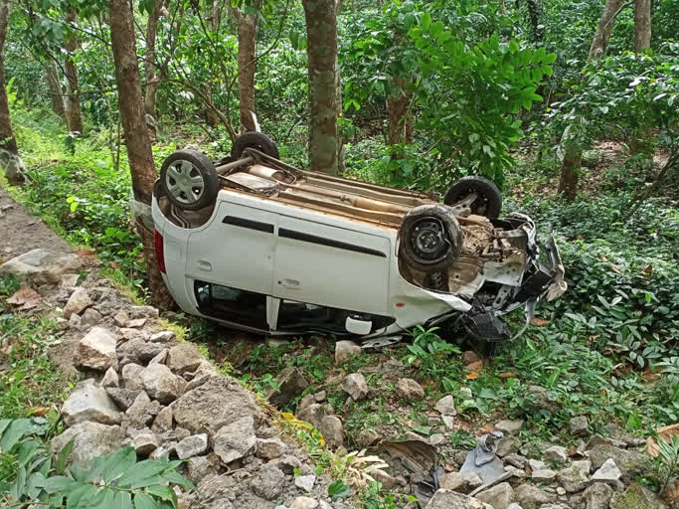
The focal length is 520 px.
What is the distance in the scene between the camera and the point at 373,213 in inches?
197

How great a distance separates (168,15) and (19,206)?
5.50m

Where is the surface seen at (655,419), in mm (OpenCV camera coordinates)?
(2479, 1290, 4092)

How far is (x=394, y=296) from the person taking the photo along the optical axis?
479cm

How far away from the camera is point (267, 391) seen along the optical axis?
454 centimetres

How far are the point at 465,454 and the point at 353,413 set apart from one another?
920 millimetres

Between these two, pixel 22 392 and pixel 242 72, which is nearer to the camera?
pixel 22 392

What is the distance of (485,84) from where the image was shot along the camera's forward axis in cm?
670

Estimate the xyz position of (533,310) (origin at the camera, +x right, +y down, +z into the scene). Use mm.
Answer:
(1847, 535, 4961)

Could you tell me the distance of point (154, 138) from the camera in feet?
42.0

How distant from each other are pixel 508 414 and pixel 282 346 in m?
2.23

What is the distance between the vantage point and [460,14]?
7.17 meters

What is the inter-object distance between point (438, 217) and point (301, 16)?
1206cm

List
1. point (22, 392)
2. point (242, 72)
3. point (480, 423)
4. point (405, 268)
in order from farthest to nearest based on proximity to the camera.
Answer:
1. point (242, 72)
2. point (405, 268)
3. point (480, 423)
4. point (22, 392)

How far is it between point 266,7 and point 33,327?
5.87 metres

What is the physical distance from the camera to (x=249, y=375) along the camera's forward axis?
16.0 feet

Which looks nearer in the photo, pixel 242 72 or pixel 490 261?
pixel 490 261

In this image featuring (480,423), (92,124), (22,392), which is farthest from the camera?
(92,124)

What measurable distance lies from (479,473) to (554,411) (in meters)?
0.92

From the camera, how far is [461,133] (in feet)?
23.3

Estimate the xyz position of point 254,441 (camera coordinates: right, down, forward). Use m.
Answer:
(-0.47, 1.03, 2.86)

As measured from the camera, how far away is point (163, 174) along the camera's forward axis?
5091mm

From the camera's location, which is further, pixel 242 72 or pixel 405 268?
pixel 242 72
